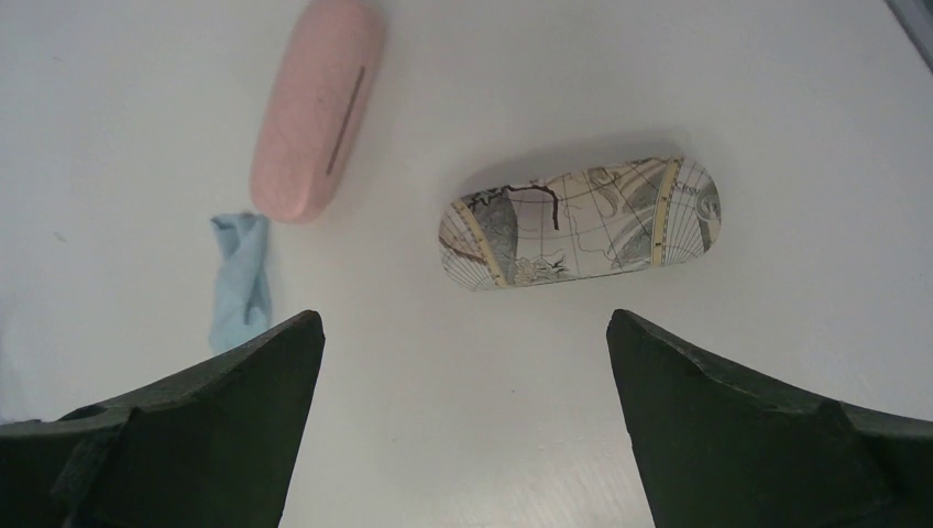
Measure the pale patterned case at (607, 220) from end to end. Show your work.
Physical span ≈ 15.3 cm
Opposite edges: (441, 249), (718, 201)
Span in the image = sqrt((718 - 441)^2 + (249 - 201)^2) = 281 px
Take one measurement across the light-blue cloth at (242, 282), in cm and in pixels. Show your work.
Physical span ≈ 3.8 cm
Opposite edges: (216, 282), (266, 283)
Span in the image = sqrt((266 - 216)^2 + (283 - 282)^2) = 50 px
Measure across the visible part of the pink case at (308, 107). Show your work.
Physical span ≈ 6.1 cm
Opposite edges: (271, 96), (358, 122)
Span in the image = sqrt((358 - 271)^2 + (122 - 96)^2) = 91 px
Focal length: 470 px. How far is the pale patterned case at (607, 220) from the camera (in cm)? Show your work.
Depth = focal length * physical span / span in the image = 470 * 15.3 / 281 = 25.6 cm
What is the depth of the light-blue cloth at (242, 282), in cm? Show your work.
Depth = focal length * physical span / span in the image = 470 * 3.8 / 50 = 35.7 cm
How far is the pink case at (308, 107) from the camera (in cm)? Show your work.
Depth = focal length * physical span / span in the image = 470 * 6.1 / 91 = 31.5 cm
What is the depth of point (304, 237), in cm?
35.1
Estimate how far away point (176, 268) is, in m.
0.388
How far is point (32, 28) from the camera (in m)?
0.436
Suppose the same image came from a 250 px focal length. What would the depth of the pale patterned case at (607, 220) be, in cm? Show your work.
Depth = focal length * physical span / span in the image = 250 * 15.3 / 281 = 13.6 cm
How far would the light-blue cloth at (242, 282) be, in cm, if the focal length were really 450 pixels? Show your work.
Depth = focal length * physical span / span in the image = 450 * 3.8 / 50 = 34.2 cm
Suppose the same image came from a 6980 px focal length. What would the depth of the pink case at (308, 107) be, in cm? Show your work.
Depth = focal length * physical span / span in the image = 6980 * 6.1 / 91 = 467.9 cm
